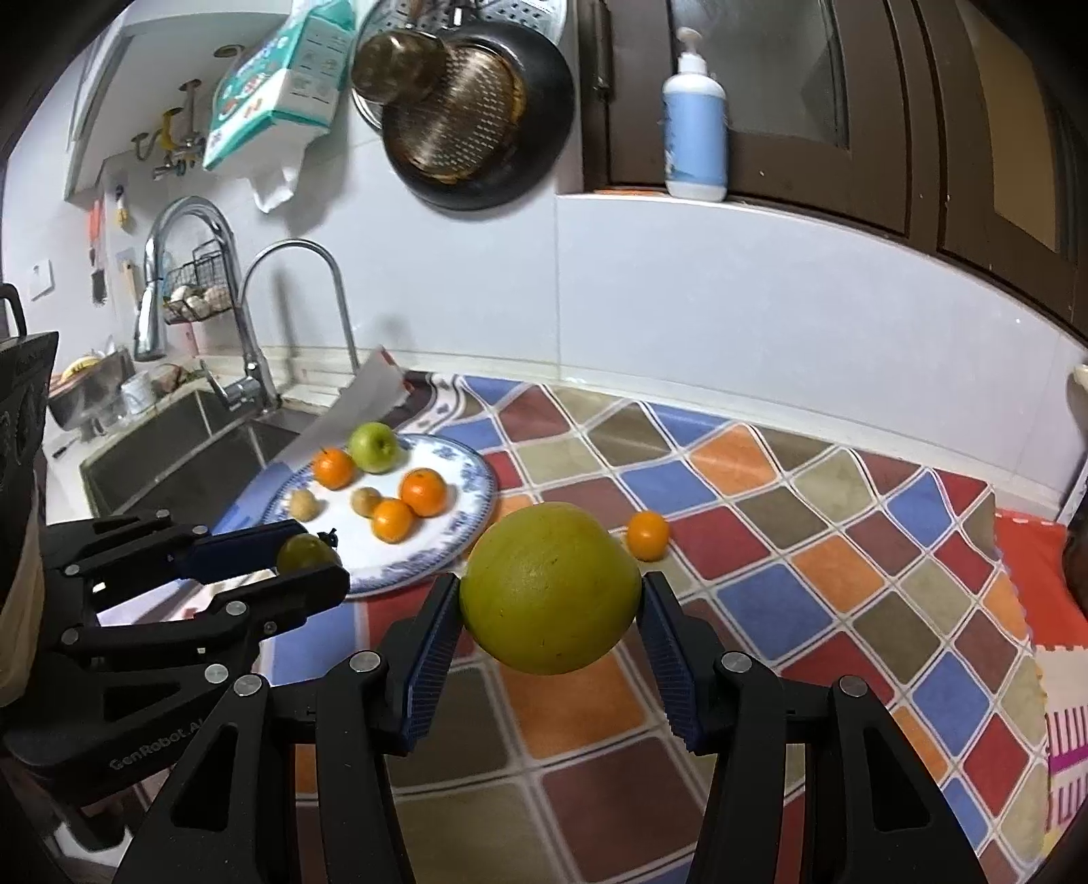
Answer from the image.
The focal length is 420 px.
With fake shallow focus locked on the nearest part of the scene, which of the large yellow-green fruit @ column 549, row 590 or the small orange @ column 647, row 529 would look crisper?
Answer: the large yellow-green fruit
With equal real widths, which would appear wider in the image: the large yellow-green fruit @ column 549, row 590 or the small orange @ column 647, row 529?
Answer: the large yellow-green fruit
